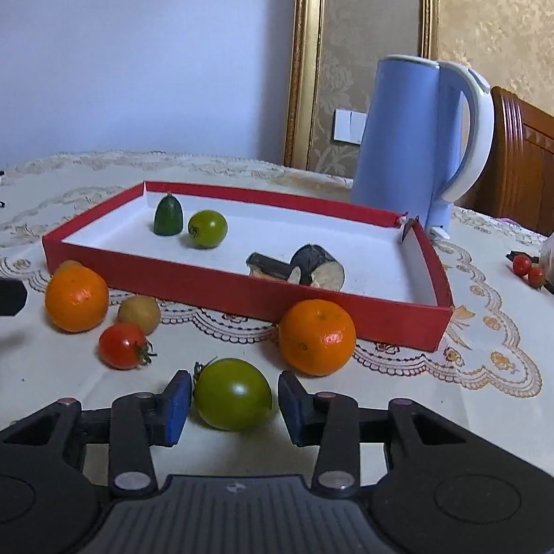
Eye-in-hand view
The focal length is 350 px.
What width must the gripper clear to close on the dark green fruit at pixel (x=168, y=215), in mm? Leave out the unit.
28
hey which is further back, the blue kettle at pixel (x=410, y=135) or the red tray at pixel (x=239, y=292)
blue kettle
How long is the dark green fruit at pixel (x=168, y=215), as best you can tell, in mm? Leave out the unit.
43
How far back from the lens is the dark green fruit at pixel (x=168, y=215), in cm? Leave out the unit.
32.9
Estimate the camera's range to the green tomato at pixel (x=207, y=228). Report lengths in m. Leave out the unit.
0.300
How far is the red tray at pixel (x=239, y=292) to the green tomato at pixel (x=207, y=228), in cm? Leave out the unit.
10.0
